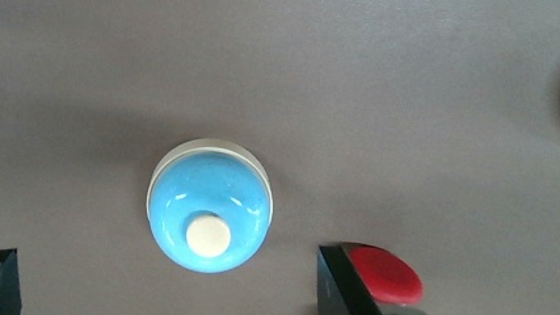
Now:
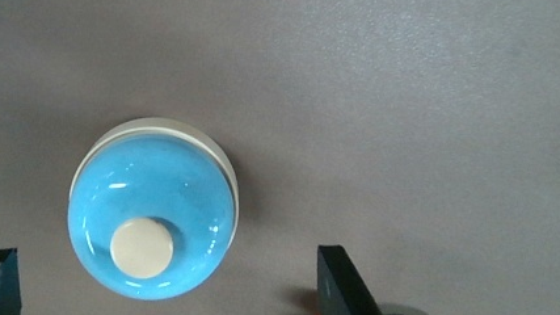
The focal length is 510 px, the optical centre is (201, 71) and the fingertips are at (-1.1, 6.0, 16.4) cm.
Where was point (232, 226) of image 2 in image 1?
[269, 207]
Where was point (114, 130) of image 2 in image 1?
[170, 154]
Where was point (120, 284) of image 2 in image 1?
[196, 263]
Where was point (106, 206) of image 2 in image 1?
[177, 210]
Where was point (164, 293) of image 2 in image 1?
[229, 265]
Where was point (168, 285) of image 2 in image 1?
[230, 259]
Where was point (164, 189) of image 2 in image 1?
[214, 193]
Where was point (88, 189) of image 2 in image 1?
[161, 201]
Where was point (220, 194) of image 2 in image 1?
[256, 187]
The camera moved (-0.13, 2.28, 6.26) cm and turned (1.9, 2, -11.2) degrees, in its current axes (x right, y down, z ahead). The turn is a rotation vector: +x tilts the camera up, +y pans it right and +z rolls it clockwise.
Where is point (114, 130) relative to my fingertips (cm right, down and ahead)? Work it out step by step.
In image 1: (170, 154)
Lens distortion: small
Corrected for the turn = (170, 154) rotated by (-1.9, -2, 11.2) degrees = (135, 162)
Shift in y = 162 - 130 = 32 px
Pixels from centre = 162 - 71 = 91 px
Depth = (focal length * move down - pixels from centre * move ahead) / shift = (510 * 2.28 - 91 * 6.26) / 32 = (1162.8 - 569.66) / 32 = 593.14 / 32 = 18.5 cm
Right of the camera = (x - centre x) * depth / focal length = (114 - 201) * 18.5 / 510 = -3.2 cm
Down from the camera = (y - centre y) * depth / focal length = (130 - 71) * 18.5 / 510 = 2.1 cm
From the fingertips = (right, down, depth) - fingertips = (-3.2, 2.1, 18.5) - (-1.1, 6.0, 16.4) = (-2.1, -3.9, 2.1) cm
Is that point where the fingertips would close? no
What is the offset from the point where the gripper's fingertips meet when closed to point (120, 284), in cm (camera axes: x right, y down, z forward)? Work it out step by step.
In image 1: (196, 263)
Lens distortion: small
Corrected for the turn = (196, 263) rotated by (-1.9, -2, 11.2) degrees = (139, 276)
Shift in x = 139 - 120 = 19 px
Pixels from centre = 139 - 201 = -62 px
Depth = (focal length * move right - pixels from centre * move ahead) / shift = (510 * (-0.13) - (-62) * 6.26) / 19 = (-66.3 - (-388.12)) / 19 = 321.82 / 19 = 16.9 cm
Right of the camera = (x - centre x) * depth / focal length = (120 - 201) * 16.9 / 510 = -2.7 cm
Down from the camera = (y - centre y) * depth / focal length = (284 - 71) * 16.9 / 510 = 7.1 cm
From the fingertips = (right, down, depth) - fingertips = (-2.7, 7.1, 16.9) - (-1.1, 6.0, 16.4) = (-1.6, 1.1, 0.5) cm
Is that point where the fingertips would close? maybe
